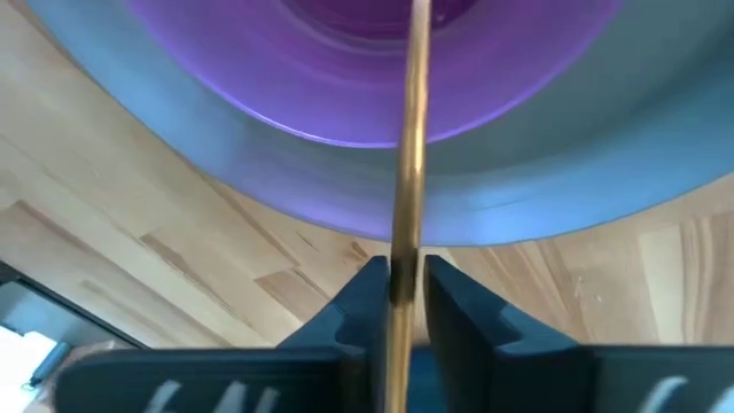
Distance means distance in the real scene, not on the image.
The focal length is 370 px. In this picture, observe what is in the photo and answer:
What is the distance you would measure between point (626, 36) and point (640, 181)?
6.4 centimetres

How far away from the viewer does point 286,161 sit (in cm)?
17.4

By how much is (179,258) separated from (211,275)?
24mm

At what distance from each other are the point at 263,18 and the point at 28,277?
1.010 feet

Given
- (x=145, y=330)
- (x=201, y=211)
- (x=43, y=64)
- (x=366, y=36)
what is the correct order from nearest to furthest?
(x=366, y=36) → (x=43, y=64) → (x=201, y=211) → (x=145, y=330)

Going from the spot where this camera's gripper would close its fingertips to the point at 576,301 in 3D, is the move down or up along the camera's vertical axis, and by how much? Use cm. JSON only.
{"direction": "down", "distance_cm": 3.8}

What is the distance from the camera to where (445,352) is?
0.083 meters

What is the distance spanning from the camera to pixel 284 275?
24.5 centimetres

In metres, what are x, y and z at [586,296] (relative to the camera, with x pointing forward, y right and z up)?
(0.221, 0.128, -0.053)

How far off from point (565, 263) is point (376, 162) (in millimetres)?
121

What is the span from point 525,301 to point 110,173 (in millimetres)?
251

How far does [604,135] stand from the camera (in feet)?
0.489

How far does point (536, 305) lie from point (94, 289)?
327mm

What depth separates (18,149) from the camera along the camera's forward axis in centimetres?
19.7

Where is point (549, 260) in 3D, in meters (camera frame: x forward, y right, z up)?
(0.204, 0.098, -0.029)

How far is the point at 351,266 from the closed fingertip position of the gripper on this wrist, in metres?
0.124

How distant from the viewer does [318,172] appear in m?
0.177

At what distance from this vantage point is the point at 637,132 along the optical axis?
0.146 meters

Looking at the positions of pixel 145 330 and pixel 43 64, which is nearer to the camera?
pixel 43 64

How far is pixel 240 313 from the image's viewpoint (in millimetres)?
286

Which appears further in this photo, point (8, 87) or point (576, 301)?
point (576, 301)

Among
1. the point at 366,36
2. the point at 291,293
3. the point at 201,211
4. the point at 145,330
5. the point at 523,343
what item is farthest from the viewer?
the point at 145,330

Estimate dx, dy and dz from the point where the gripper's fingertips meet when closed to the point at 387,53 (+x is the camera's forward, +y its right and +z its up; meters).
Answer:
(0.025, -0.005, 0.074)

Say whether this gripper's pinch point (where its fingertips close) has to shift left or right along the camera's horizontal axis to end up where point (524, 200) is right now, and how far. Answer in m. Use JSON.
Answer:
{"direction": "right", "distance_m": 0.060}

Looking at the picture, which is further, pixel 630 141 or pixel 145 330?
pixel 145 330

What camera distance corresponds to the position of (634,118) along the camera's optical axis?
143mm

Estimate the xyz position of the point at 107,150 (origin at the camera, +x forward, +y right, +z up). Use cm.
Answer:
(18.9, -13.6, 2.9)
